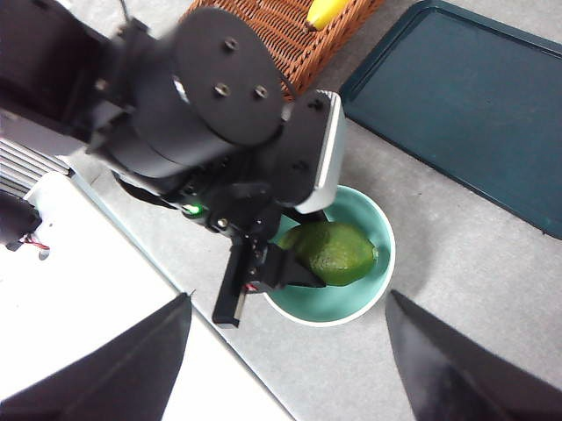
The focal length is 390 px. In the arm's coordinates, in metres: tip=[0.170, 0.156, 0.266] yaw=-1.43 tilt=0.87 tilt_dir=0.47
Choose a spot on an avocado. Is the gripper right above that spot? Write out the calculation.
Avocado: pixel (334, 253)
Spot straight below the gripper: (391, 361)
Gap right in the picture: about -0.025 m
Gap up in the picture: about 0.072 m
Picture right, in the arm's axes = (cos(yaw), sin(yaw)) = (cos(-1.43), sin(-1.43)) = (0.140, -0.990)
Picture up, in the arm's axes = (-sin(yaw), cos(yaw)) = (0.990, 0.140)
Move = gap right * picture right + gap up * picture up = -0.025 * (0.140, -0.990) + 0.072 * (0.990, 0.140) = (0.068, 0.035) m
New position = tip + move = (0.170, 0.156) + (0.068, 0.035) = (0.238, 0.191) m
Length of the move = sqrt(0.068^2 + 0.035^2) = 0.076 m
Lined up (within 0.02 m)? 0.076 >= 0.02, so no
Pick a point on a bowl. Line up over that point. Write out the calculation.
Bowl: pixel (369, 290)
Spot straight below the gripper: (391, 361)
Gap right in the picture: about -0.008 m
Gap up in the picture: about 0.051 m
Picture right, in the arm's axes = (cos(yaw), sin(yaw)) = (cos(-1.43), sin(-1.43)) = (0.140, -0.990)
Picture up, in the arm's axes = (-sin(yaw), cos(yaw)) = (0.990, 0.140)
Move = gap right * picture right + gap up * picture up = -0.008 * (0.140, -0.990) + 0.051 * (0.990, 0.140) = (0.049, 0.015) m
New position = tip + move = (0.170, 0.156) + (0.049, 0.015) = (0.219, 0.171) m
Length of the move = sqrt(0.049^2 + 0.015^2) = 0.051 m
Lined up already (within 0.02 m)? 0.051 >= 0.02, so no
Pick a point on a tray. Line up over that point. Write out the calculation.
Tray: pixel (465, 105)
Spot straight below the gripper: (391, 361)
Gap right in the picture: about 0.095 m
Gap up in the picture: about 0.230 m
Picture right, in the arm's axes = (cos(yaw), sin(yaw)) = (cos(-1.43), sin(-1.43)) = (0.140, -0.990)
Picture up, in the arm's axes = (-sin(yaw), cos(yaw)) = (0.990, 0.140)
Move = gap right * picture right + gap up * picture up = 0.095 * (0.140, -0.990) + 0.230 * (0.990, 0.140) = (0.241, -0.062) m
New position = tip + move = (0.170, 0.156) + (0.241, -0.062) = (0.411, 0.094) m
Length of the move = sqrt(0.241^2 + (-0.062)^2) = 0.249 m
Lined up already (within 0.02 m)? 0.249 >= 0.02, so no
